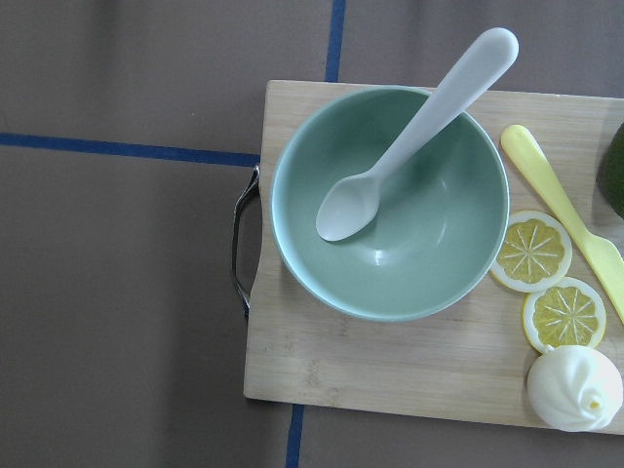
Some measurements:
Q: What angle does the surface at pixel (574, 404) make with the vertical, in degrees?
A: 73
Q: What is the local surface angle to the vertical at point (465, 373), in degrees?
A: 88
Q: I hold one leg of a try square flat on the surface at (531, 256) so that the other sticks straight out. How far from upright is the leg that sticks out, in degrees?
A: 2
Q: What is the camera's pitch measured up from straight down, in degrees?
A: 4
